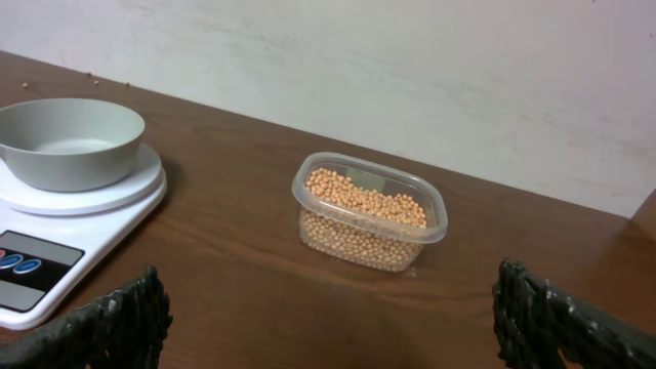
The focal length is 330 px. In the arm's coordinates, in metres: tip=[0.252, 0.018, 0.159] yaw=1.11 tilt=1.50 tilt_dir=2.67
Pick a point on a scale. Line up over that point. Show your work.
Scale: pixel (63, 227)
Spot straight below the gripper: below the picture
Error right in the picture ≈ -0.198 m
Error up in the picture ≈ 0.155 m
Picture right, in the arm's axes = (cos(yaw), sin(yaw)) = (cos(1.11), sin(1.11)) = (0.445, 0.896)
Picture up, in the arm's axes = (-sin(yaw), cos(yaw)) = (-0.896, 0.445)
Move = error right · picture right + error up · picture up = -0.198 · (0.445, 0.896) + 0.155 · (-0.896, 0.445) = (-0.227, -0.108) m
Target = tip + move = (0.252, 0.018) + (-0.227, -0.108) = (0.025, -0.090) m
Distance to move = √((-0.227)² + (-0.108)²) = 0.251 m
Lined up already (within 0.02 m)? 0.251 ≥ 0.02, so no
